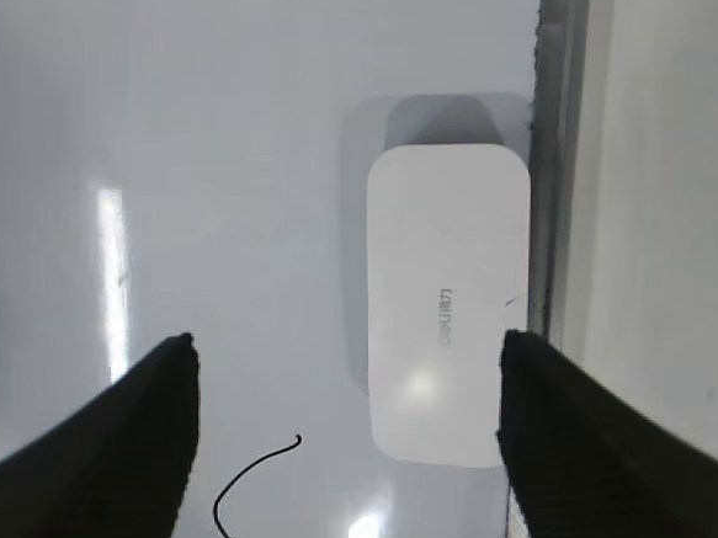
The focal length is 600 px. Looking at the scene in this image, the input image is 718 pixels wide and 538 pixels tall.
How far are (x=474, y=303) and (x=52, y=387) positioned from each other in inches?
8.55

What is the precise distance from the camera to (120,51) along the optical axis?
0.846 feet

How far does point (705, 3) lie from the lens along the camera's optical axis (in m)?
0.220

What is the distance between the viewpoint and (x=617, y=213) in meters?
0.244

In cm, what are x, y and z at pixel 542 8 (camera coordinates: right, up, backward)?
(6.8, 9.7, -22.4)

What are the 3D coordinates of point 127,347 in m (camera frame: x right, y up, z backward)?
(-0.111, -0.038, -0.292)

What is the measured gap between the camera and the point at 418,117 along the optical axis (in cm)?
24.2

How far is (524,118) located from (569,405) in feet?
0.552

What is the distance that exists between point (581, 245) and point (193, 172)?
0.168 meters

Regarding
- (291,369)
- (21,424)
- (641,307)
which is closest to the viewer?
(641,307)

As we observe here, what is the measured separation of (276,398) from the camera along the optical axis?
284 millimetres

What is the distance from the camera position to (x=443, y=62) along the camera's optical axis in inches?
9.27

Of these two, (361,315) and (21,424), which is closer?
(361,315)

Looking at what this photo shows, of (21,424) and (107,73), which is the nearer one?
(107,73)

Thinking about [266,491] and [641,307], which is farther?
[266,491]

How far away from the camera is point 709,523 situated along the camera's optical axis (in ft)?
0.208

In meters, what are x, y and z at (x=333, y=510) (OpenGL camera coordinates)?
(-0.012, -0.114, -0.292)

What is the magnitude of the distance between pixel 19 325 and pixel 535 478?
0.915 ft

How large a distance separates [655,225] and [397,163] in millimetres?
108

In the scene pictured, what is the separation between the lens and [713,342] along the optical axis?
0.823 feet

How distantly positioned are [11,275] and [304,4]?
0.627ft

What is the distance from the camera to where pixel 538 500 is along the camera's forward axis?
0.336ft

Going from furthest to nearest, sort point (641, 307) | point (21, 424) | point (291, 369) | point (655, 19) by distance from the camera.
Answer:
point (21, 424) > point (291, 369) > point (641, 307) > point (655, 19)
